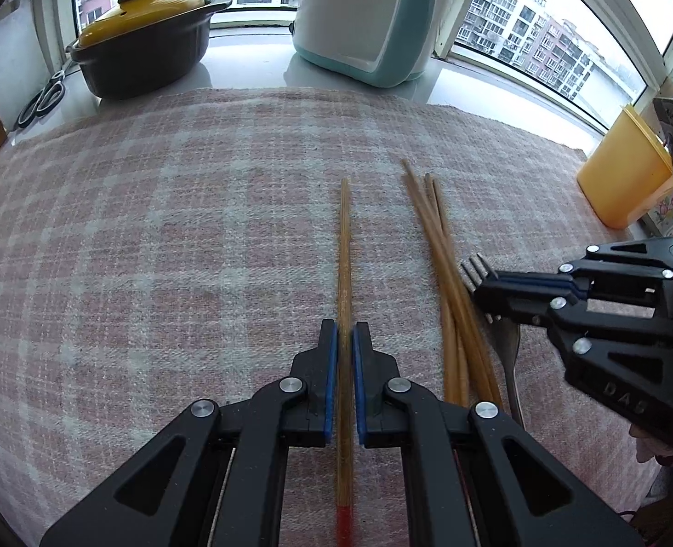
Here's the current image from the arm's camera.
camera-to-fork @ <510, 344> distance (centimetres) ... 13.7
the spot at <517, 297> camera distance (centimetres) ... 11.7
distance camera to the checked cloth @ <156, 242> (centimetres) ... 13.1
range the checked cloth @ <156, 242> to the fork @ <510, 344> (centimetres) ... 20.4
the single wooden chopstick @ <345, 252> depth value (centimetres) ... 14.7
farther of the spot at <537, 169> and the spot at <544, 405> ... spot at <537, 169>
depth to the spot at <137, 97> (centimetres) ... 18.4
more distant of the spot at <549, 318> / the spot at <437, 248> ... spot at <437, 248>
